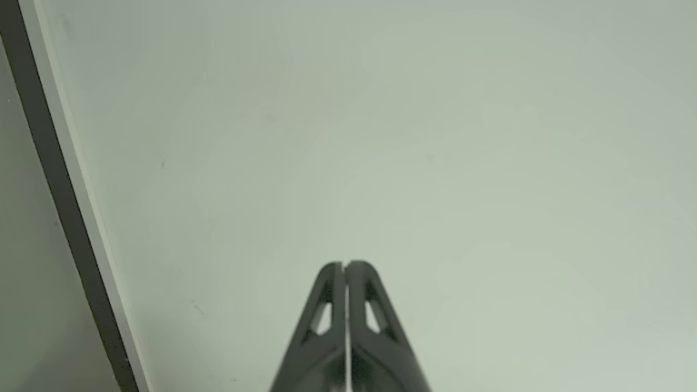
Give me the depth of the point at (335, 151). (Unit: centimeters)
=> 69.0 centimeters
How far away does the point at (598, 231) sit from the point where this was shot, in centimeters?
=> 73.5 centimeters
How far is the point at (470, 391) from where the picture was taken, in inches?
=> 35.3 inches
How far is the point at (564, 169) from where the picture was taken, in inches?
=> 27.3 inches
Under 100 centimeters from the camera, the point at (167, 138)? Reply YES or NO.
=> YES
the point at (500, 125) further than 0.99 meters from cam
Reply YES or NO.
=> NO
